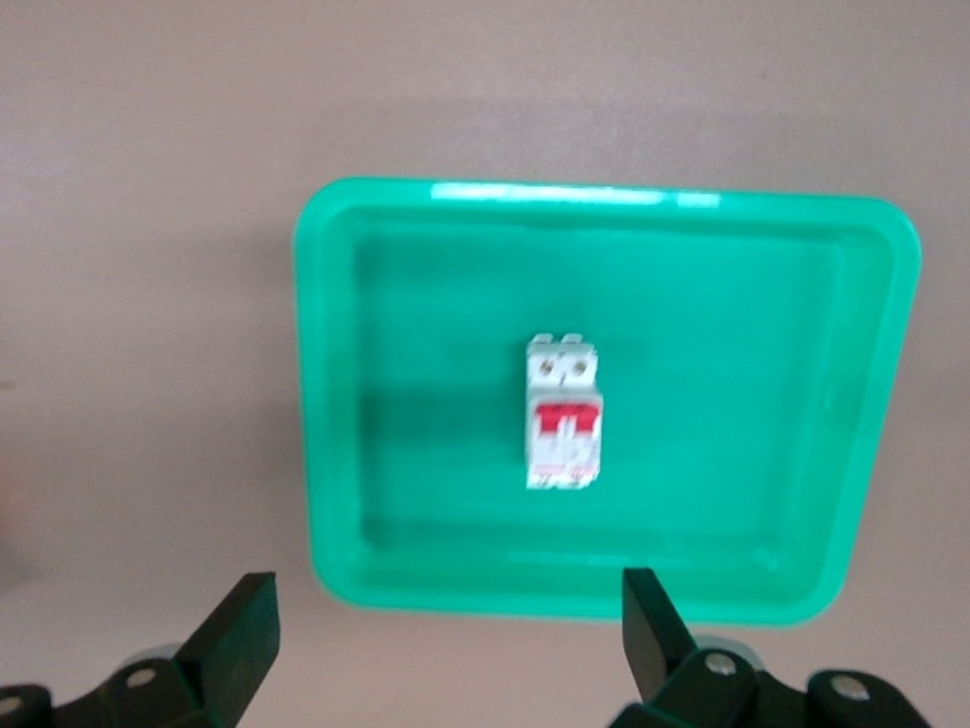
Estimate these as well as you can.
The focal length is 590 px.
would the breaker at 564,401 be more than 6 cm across No.
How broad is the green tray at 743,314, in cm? About 33.3 cm.
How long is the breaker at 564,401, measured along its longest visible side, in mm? About 84 mm.
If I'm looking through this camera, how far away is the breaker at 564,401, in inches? About 11.6 in.
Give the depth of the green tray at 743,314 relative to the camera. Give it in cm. About 34.5 cm.
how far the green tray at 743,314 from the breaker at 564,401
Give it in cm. About 13.2 cm.
